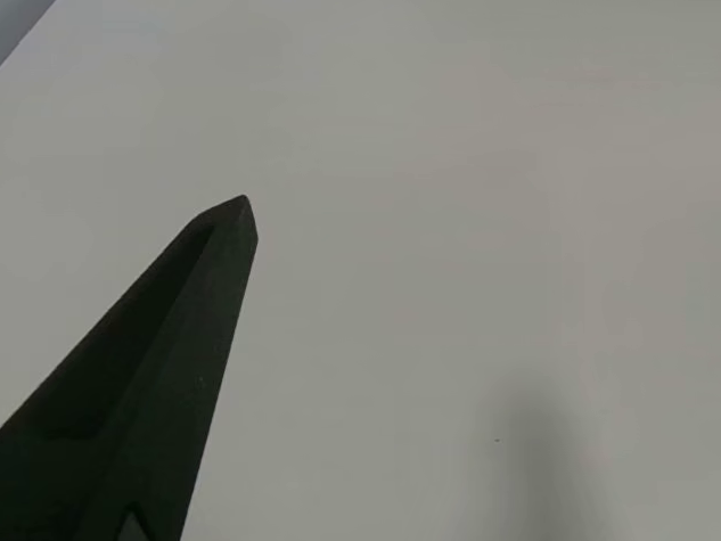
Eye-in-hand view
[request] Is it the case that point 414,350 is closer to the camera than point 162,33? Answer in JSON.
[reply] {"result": true}
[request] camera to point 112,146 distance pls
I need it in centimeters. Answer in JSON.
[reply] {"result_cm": 30.5}
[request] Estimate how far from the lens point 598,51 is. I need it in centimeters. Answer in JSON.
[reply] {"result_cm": 30.9}
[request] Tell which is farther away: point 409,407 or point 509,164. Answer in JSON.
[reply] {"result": "point 509,164"}
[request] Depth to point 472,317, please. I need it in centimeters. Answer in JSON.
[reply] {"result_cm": 22.1}
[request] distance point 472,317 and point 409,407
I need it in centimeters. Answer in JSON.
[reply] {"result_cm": 3.5}
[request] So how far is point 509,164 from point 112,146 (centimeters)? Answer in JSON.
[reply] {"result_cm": 15.8}
